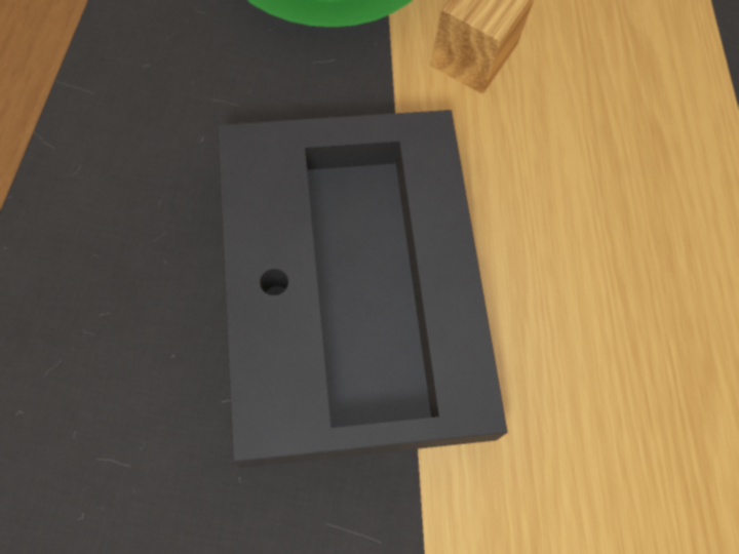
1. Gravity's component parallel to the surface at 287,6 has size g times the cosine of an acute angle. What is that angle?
approximately 62°
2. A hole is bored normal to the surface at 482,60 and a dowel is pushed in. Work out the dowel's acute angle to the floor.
approximately 0°
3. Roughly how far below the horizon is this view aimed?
approximately 69°
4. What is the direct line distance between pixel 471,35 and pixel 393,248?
approximately 5 inches
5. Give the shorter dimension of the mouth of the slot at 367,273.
approximately 2 inches
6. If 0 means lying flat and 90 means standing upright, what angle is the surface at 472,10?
approximately 0°
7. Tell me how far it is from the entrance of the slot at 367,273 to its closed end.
approximately 1 inch
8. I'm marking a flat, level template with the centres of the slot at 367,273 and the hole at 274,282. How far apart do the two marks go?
approximately 2 inches
